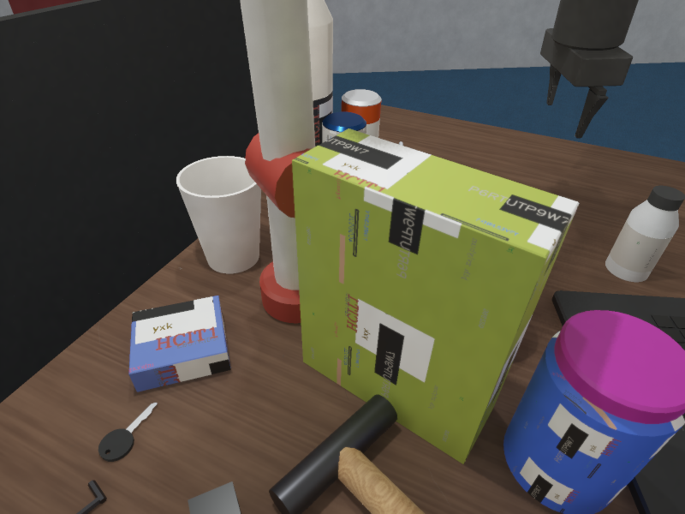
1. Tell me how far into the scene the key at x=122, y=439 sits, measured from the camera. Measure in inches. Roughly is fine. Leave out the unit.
14
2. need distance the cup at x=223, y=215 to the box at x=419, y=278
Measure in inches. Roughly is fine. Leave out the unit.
10
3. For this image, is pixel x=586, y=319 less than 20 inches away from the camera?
yes
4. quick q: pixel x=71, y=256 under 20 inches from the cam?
no
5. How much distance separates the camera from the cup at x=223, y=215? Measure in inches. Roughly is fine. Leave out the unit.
18
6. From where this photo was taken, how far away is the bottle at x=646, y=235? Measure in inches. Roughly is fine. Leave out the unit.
19
